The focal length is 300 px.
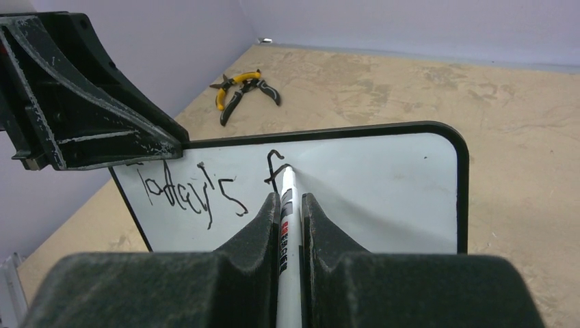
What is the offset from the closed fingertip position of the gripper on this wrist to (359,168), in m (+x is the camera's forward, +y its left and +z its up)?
(0.034, -0.041, 0.026)

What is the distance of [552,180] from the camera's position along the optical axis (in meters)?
0.318

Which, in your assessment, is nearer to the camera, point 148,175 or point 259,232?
point 259,232

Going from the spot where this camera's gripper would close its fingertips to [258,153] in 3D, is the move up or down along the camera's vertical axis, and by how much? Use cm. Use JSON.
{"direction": "up", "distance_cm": 3.6}

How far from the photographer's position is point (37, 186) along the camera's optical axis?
56.5 cm

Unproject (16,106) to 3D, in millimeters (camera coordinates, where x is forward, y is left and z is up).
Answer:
(191, 181, 40)

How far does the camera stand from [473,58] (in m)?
0.497

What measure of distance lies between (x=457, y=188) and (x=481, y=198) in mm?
208

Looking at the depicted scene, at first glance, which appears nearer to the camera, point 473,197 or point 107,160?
point 107,160

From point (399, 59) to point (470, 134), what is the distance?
0.217 metres

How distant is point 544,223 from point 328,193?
0.252 meters

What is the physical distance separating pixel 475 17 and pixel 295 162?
17.30 inches

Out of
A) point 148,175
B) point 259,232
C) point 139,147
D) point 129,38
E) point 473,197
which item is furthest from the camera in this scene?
point 129,38

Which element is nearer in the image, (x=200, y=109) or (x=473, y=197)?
(x=473, y=197)

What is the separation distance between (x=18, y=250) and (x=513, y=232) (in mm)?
824

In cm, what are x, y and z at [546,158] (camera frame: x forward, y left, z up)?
(33.5, -28.6, 1.0)

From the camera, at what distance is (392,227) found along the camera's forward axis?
0.626 feet

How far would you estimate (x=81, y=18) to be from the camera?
213 millimetres

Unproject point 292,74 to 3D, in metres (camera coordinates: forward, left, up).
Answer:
(0.629, 0.007, 0.198)

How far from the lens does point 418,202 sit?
17.6 cm

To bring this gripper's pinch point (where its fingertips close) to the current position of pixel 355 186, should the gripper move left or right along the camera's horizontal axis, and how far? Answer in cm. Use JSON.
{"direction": "right", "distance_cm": 4.0}

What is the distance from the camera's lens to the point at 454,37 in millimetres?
495

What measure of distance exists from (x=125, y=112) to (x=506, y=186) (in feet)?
1.257

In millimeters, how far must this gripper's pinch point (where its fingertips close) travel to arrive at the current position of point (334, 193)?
57

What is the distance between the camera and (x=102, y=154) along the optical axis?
0.731 ft

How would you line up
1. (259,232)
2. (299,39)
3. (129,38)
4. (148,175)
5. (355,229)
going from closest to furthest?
(259,232)
(355,229)
(148,175)
(129,38)
(299,39)

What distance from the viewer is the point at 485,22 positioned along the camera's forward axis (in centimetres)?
44.9
